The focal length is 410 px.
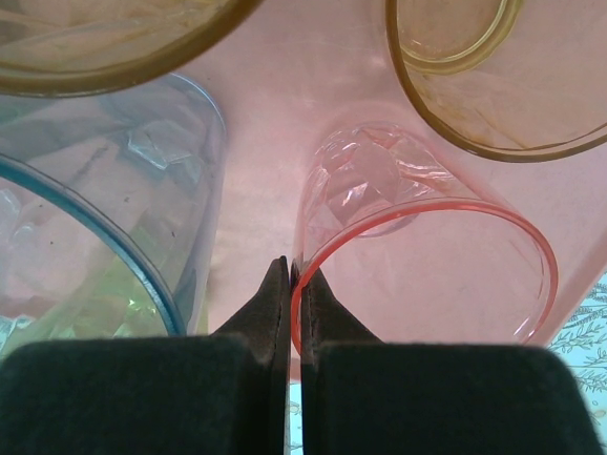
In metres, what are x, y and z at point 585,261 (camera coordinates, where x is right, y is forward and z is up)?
(0.165, 0.239, -0.020)

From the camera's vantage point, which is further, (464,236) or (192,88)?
(464,236)

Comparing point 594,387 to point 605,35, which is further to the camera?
point 594,387

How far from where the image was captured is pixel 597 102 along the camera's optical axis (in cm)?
19.5

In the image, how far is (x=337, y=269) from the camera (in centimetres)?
23.4

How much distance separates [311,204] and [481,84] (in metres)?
0.10

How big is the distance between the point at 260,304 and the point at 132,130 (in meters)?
0.13

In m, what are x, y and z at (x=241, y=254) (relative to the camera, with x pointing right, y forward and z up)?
(-0.035, 0.234, -0.015)

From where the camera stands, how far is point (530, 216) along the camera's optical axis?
0.23 metres

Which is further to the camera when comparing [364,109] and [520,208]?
[520,208]

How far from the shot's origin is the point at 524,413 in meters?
0.03

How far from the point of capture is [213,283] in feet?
0.80

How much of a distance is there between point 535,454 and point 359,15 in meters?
0.18

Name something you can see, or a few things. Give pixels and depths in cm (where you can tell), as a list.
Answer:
- pink-rimmed clear plastic tumbler [418, 251]
- blue-tinted tumbler [92, 209]
- salmon-pink rectangular tray [271, 94]: 19.0 cm

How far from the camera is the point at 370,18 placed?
0.17 metres

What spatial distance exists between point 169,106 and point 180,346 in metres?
0.18

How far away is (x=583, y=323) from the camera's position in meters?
0.27

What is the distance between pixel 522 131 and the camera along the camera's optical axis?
0.661 feet
